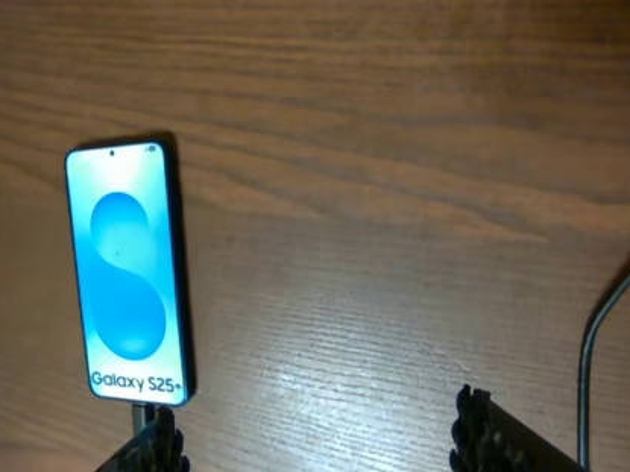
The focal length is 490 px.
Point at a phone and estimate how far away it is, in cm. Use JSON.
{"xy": [120, 172], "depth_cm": 28.5}
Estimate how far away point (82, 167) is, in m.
0.294
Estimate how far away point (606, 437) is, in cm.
23.2
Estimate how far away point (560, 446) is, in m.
0.239
